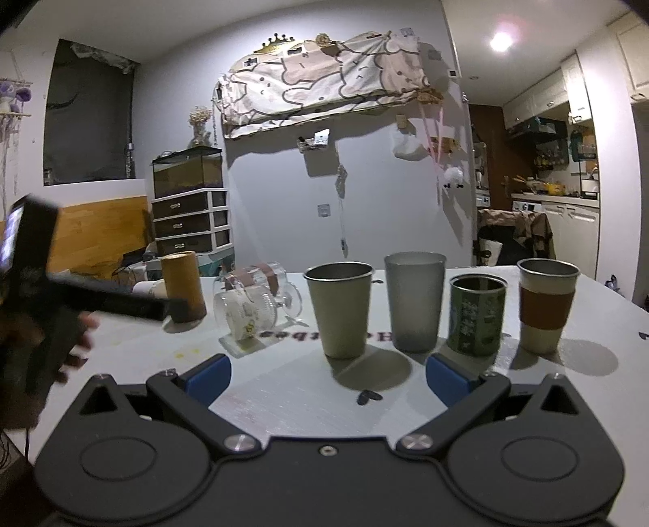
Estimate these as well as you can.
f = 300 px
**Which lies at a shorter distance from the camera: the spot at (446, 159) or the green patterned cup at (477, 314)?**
Looks like the green patterned cup at (477, 314).

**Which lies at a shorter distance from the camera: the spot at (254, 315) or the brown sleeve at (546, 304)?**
Looks like the brown sleeve at (546, 304).

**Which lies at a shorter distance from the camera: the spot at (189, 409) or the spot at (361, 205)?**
Looks like the spot at (189, 409).

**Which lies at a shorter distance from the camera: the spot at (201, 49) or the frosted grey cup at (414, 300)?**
Looks like the frosted grey cup at (414, 300).

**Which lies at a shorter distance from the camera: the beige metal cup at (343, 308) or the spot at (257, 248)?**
Looks like the beige metal cup at (343, 308).

